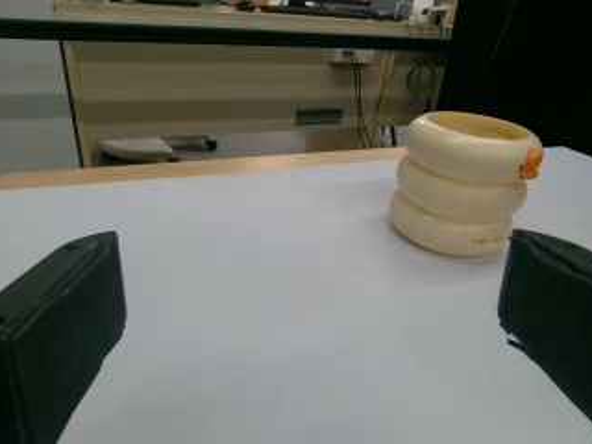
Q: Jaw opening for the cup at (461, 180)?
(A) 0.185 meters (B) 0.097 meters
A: B
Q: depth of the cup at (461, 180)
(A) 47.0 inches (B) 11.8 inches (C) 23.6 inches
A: B
